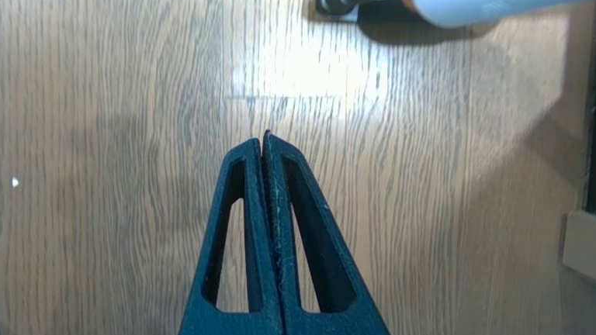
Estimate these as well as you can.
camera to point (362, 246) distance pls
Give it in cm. 54 centimetres.
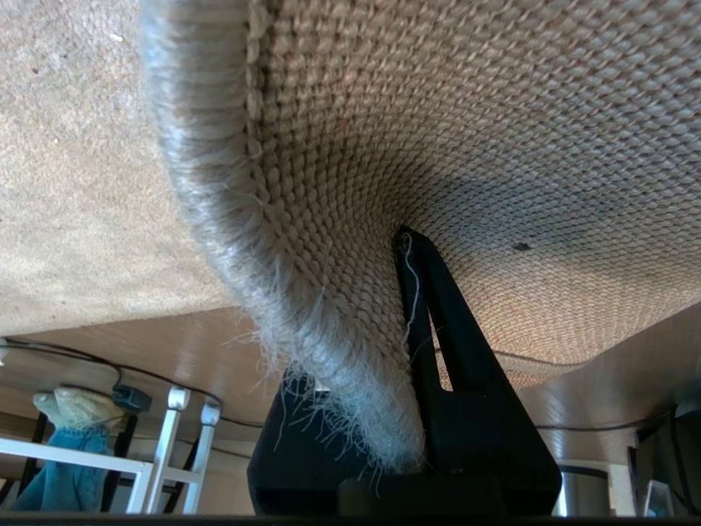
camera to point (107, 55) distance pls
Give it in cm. 23 centimetres.
